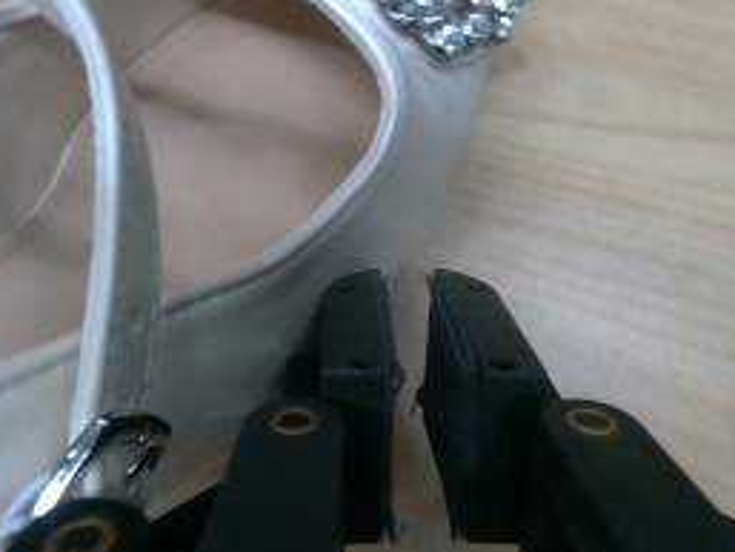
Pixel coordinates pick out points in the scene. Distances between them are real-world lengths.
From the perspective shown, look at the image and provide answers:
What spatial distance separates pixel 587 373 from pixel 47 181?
11.6 centimetres

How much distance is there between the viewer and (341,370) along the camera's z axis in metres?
0.076

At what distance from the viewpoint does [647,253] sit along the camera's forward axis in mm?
139

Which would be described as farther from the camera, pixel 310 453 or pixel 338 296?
pixel 338 296

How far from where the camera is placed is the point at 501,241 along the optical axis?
5.39 inches

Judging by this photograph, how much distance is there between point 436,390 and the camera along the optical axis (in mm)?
93

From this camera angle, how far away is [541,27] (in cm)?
15.9

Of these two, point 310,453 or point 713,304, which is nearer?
point 310,453

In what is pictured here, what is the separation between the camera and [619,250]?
0.139 metres

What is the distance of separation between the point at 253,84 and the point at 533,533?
106mm

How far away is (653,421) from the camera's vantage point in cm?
12.6

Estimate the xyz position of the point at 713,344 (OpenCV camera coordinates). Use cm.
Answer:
(7.3, 1.5, 13.3)

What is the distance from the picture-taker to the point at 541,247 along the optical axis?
0.137m

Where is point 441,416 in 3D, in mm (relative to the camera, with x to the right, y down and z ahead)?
(11, 20, 90)

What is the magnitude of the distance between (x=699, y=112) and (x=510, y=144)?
0.048 metres

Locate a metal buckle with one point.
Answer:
[112,450]

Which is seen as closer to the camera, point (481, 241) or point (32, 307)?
point (32, 307)
